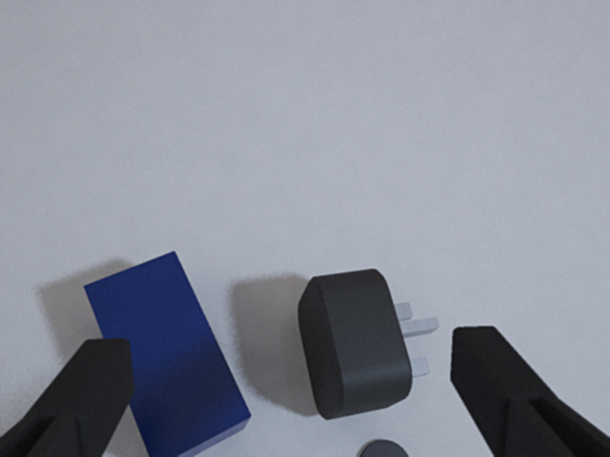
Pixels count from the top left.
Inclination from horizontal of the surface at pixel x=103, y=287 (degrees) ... 0 deg
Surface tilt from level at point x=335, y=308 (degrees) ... 0 deg
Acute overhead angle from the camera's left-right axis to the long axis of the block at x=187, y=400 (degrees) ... 62 deg
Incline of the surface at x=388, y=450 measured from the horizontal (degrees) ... 0 deg
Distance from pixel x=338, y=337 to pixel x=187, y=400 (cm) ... 5.1 cm
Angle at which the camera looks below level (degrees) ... 61 deg
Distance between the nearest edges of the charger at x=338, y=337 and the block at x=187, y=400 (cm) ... 2.7 cm
